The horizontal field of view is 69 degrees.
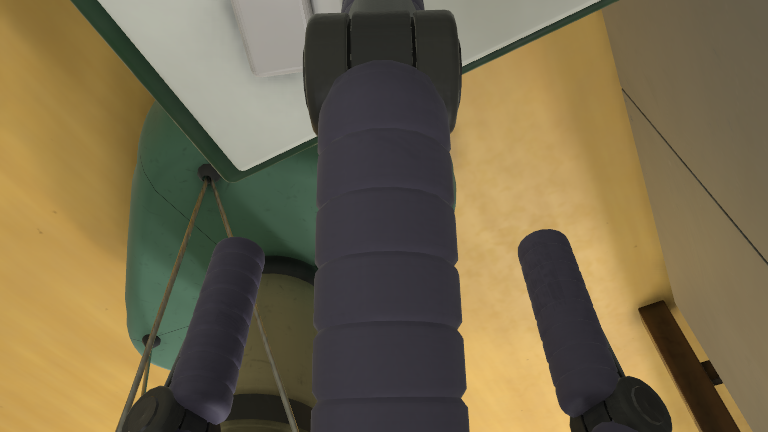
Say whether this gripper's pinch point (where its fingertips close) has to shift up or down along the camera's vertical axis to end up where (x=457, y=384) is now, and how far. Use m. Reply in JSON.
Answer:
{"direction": "down", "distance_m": 0.019}

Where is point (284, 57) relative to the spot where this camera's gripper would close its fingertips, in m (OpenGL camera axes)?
(-0.055, 0.081, -0.171)

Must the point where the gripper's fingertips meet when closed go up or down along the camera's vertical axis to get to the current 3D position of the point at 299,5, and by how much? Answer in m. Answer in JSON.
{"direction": "up", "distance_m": 0.103}

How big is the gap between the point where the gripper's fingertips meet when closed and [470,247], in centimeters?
93.1

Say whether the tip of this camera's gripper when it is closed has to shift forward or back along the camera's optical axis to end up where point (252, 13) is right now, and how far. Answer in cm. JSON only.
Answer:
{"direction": "forward", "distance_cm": 15.5}

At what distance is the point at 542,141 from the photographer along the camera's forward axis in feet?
2.976

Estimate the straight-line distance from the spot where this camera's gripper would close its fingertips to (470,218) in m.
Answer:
0.884

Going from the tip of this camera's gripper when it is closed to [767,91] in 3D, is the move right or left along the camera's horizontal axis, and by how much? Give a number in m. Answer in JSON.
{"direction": "right", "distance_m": 0.249}

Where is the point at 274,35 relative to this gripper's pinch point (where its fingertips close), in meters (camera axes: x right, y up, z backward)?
(-0.059, 0.091, -0.163)

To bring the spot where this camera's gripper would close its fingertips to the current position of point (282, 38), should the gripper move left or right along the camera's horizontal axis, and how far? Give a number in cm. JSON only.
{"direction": "left", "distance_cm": 5.5}

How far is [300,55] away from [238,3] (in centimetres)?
4.0

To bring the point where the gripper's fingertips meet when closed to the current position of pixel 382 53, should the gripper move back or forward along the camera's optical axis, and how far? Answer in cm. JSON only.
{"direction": "back", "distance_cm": 7.6}

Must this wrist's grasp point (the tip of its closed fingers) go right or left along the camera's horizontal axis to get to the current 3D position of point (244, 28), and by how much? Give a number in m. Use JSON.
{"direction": "left", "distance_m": 0.074}

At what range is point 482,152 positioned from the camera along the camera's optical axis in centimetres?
91.5

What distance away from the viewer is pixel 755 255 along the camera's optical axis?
51.5 cm

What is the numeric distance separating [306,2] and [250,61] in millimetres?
45

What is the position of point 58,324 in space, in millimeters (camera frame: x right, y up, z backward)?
(-657, -219, -1127)

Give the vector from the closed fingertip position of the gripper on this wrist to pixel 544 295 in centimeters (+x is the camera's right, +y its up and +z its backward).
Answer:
(3.7, -2.4, -0.1)

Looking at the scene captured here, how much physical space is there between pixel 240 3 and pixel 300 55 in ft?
0.130

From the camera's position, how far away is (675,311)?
3.921ft
